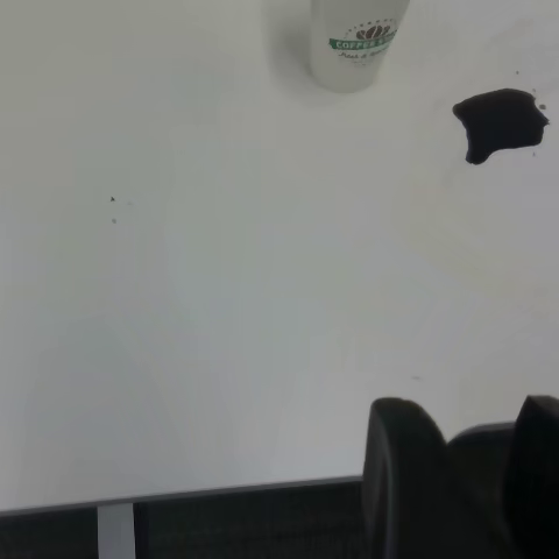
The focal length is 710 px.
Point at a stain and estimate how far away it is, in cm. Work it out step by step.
Pixel: (501, 119)
Edge pixels: (467, 133), (537, 110)
Size in the image = sqrt((537 - 467)^2 + (133 - 110)^2) = 74 px
Real size: about 6.5 cm
Distance = focal length * real size / size in the image = 710 * 6.5 / 74 = 62.4 cm
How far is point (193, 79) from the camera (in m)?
0.620
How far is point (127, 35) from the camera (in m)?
0.645
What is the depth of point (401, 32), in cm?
64.2
